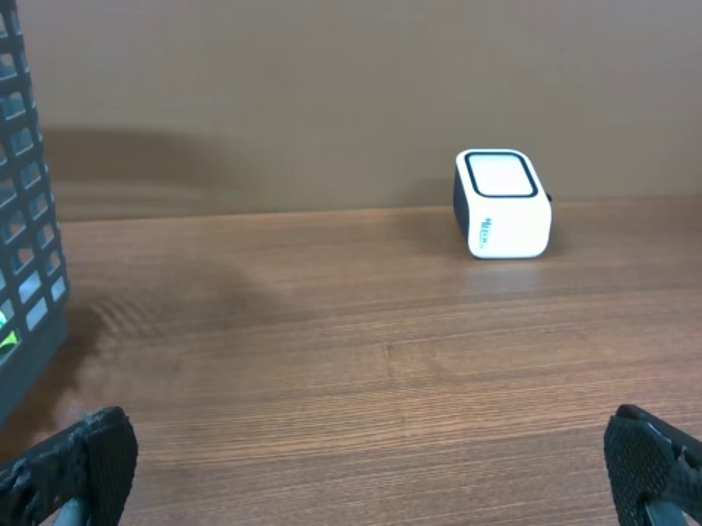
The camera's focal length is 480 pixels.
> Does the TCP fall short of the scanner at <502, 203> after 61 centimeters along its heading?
no
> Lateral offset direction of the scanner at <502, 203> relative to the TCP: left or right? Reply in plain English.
Relative to the end effector, the scanner at <502, 203> falls on the right.
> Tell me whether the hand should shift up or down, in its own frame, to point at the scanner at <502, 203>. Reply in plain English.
In the end effector's frame, the vertical direction toward the scanner at <502, 203> is down.
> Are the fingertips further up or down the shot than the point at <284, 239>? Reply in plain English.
In the shot, the fingertips appear further down.
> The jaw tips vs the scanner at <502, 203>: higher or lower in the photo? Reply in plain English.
In the photo, the jaw tips appear lower than the scanner at <502, 203>.
